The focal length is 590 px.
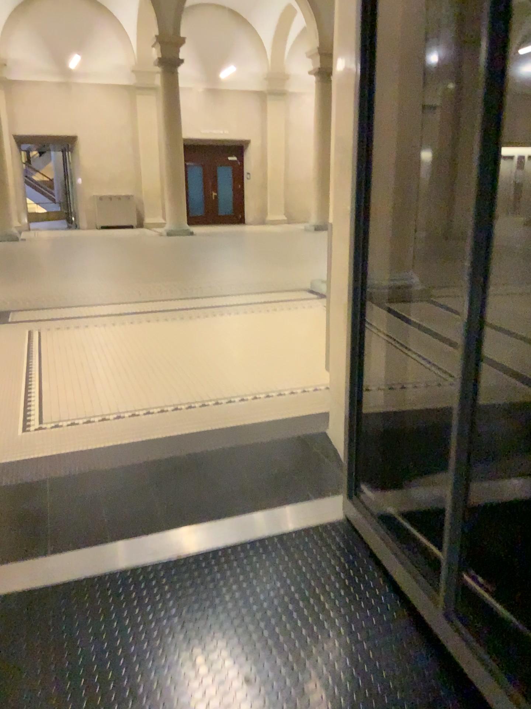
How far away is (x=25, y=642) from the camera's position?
1.63 m

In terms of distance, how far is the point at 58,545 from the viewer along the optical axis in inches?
80.9

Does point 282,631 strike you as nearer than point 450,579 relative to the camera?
No

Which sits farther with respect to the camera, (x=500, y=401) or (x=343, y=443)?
(x=343, y=443)

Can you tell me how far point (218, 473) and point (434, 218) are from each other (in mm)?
1449

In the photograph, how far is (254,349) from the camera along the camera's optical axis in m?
4.59

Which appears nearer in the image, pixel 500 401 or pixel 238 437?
pixel 500 401

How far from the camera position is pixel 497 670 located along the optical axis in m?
1.42

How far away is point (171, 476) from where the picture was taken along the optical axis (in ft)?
8.43

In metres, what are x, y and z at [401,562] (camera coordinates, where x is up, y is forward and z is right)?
(-0.67, 1.82, 0.42)

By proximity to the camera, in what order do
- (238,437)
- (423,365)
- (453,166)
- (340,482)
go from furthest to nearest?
(238,437)
(340,482)
(423,365)
(453,166)

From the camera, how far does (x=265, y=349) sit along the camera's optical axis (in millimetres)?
4578

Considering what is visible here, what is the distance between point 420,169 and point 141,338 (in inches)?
140

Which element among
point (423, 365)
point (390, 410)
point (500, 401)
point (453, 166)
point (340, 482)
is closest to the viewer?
point (500, 401)

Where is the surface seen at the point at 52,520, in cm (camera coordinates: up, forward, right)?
(-65, 221, -80)

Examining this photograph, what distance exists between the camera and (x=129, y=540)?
2.07 meters

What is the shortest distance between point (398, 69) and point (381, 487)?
54.7 inches

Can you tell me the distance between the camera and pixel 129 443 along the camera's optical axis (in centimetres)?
296

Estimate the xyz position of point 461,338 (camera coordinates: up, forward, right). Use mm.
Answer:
(24, 1604, 538)

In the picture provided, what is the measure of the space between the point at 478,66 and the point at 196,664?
1729 mm

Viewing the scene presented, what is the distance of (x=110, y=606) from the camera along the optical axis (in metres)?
1.77

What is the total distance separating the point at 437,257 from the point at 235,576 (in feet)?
3.91

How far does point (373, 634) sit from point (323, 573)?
0.29m
